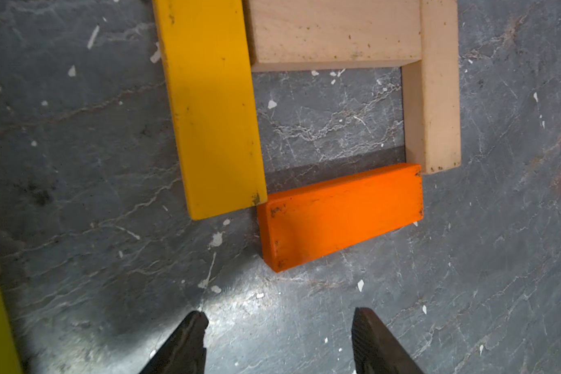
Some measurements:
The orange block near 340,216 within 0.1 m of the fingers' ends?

yes

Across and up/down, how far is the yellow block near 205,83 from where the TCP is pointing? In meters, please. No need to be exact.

left: 0.03 m, up: 0.07 m

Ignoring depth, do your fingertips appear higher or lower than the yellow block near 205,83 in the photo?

lower

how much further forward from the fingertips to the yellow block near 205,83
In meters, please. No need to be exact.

roughly 0.04 m

